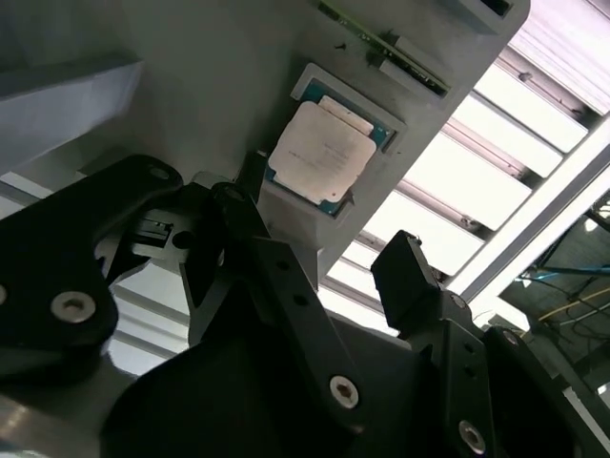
I want to know how far point (159, 121) is from the camera. Use cm. A rough figure will do.
19 centimeters.
How far would I have to move to get from the tray seen at (192, 77) to the cpu seen at (321, 152) in a straight line in cm? A rough figure will do.
7 centimeters.
What's the range from the camera to the cpu seen at (321, 152) in cm? A rough figure will do.
18 centimeters.
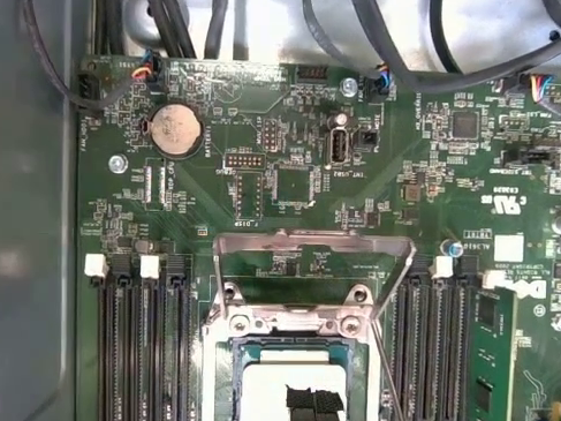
I want to know how far the motherboard seen at (300, 182) is from the camera. Use cm. A rough figure will do.
20 centimeters.
How far would I have to move to get from point (143, 233) to the motherboard seen at (300, 182) in a straight line in cm? A rough figure will do.
7 centimeters.
What's the range from the camera to point (529, 399) in cm? A rough figure will do.
20 centimeters.
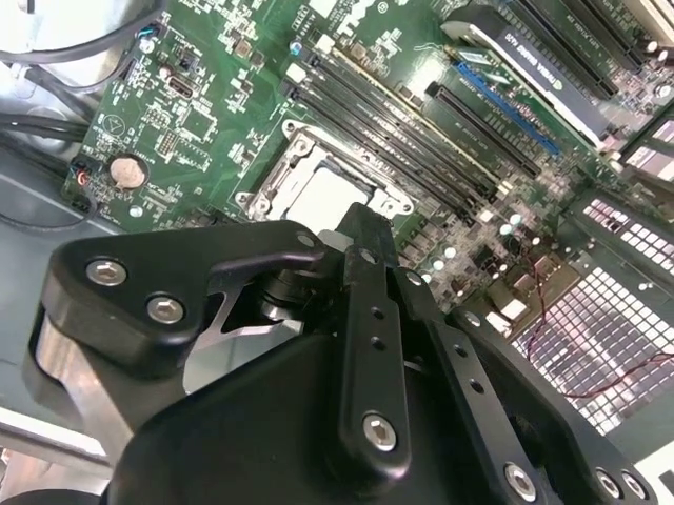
I want to know how far point (86, 375) is from the camera. Use cm. A rough figure will do.
7 centimeters.
How far would I have to move to get from the cpu seen at (320, 201) to point (272, 462) in a straight line in cm? A rough figure will do.
22 centimeters.
What's the range from the camera to point (331, 175) in cm? A rough figure will do.
26 centimeters.
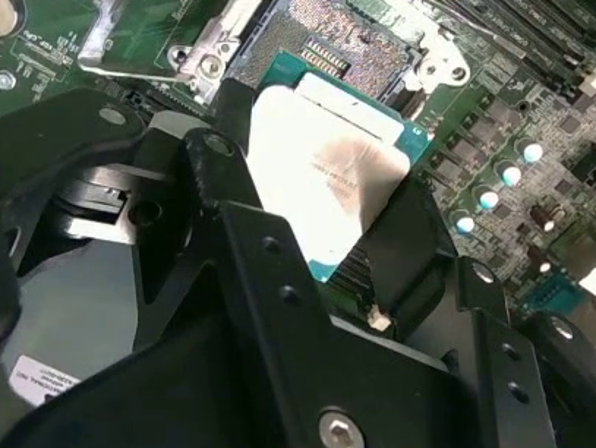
I want to know how far point (271, 277) is from the camera. Use cm. A rough figure will do.
8 centimeters.
How far would I have to move to get from point (382, 188) to point (265, 215) in a straight line in cm? A rough figure will do.
6 centimeters.
What's the range from the camera to the socket seen at (319, 41) in cm? A rough figure will do.
22 centimeters.
